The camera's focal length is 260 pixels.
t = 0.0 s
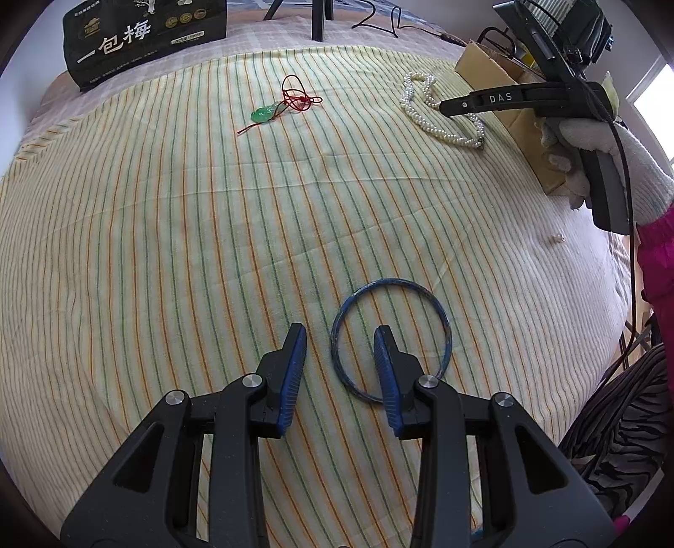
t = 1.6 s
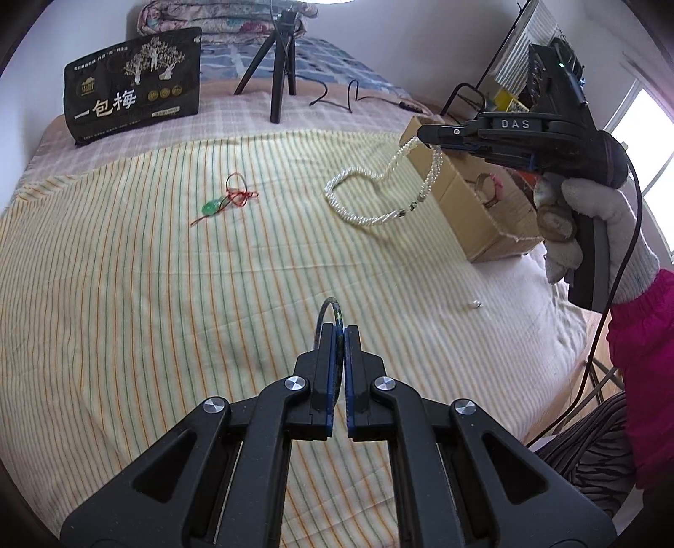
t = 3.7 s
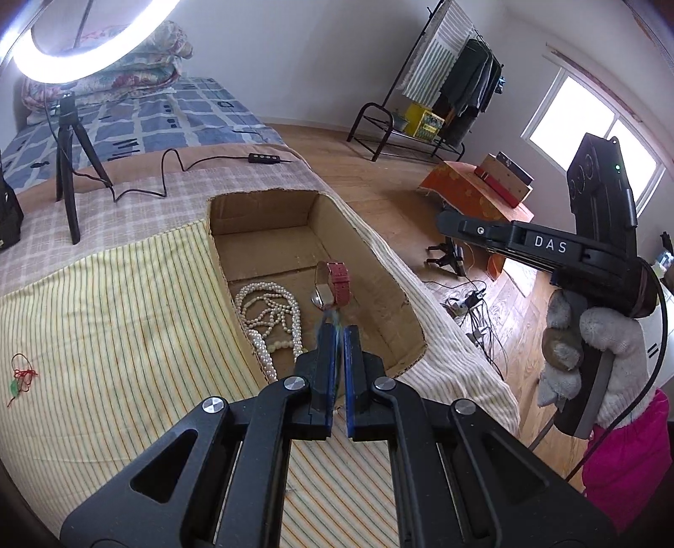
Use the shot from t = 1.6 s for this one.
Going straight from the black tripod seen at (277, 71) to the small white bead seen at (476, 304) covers 43 cm.
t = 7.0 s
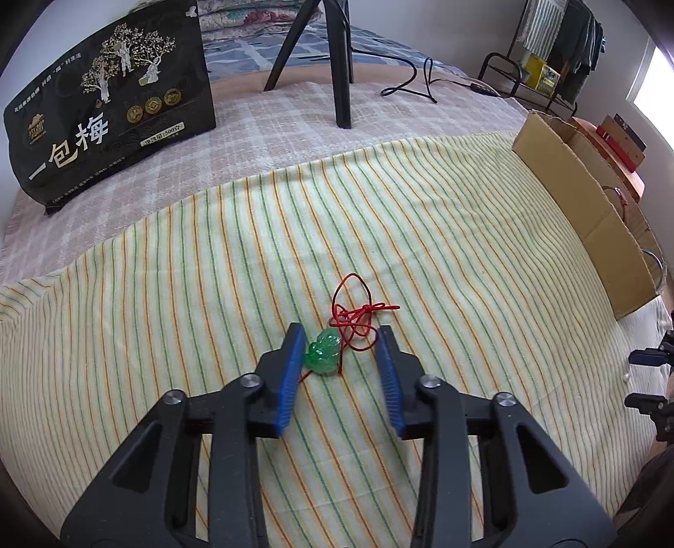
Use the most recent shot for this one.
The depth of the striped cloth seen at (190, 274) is 13 cm.
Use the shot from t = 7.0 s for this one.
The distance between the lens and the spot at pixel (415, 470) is 9 cm.
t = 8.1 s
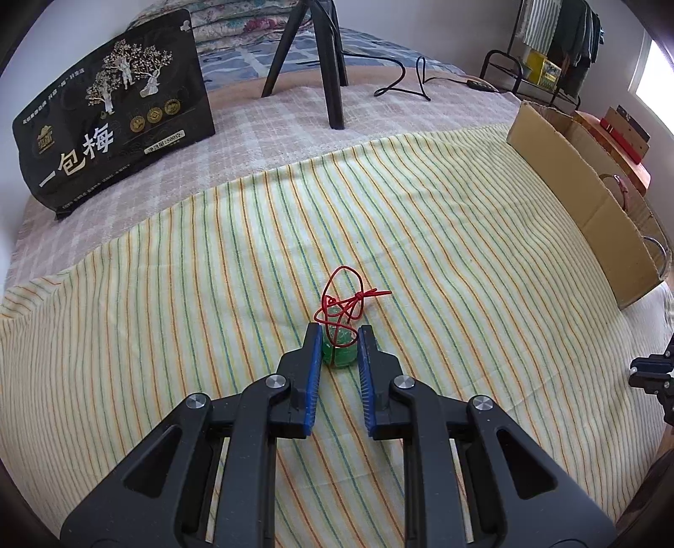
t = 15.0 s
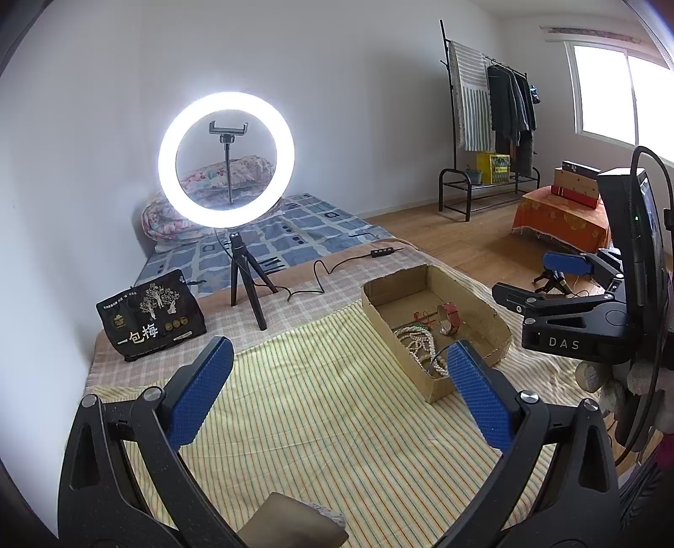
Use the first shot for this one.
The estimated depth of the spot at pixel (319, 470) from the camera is 10 cm.
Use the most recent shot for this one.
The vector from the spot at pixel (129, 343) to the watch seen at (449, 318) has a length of 64 cm.
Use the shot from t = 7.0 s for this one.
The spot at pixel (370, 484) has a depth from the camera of 9 cm.
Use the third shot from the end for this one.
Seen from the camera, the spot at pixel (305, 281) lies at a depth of 13 cm.
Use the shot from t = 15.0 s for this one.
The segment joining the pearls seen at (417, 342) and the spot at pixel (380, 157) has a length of 178 cm.
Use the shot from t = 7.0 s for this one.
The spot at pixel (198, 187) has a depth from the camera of 16 cm.
